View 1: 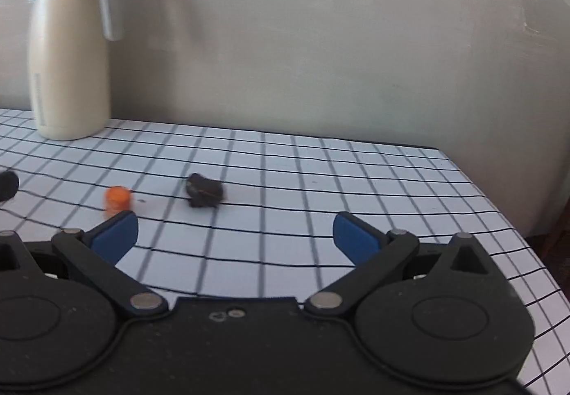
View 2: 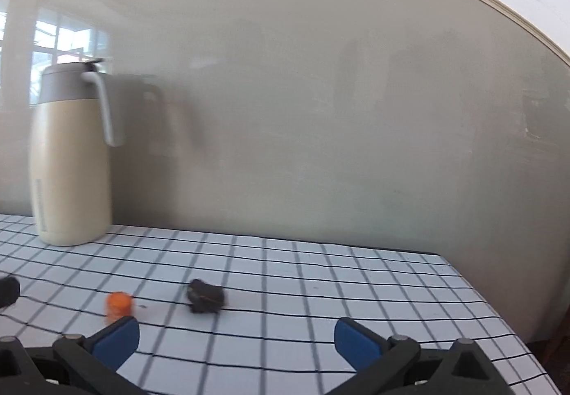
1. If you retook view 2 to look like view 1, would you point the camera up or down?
down
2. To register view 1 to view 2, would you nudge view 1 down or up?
down
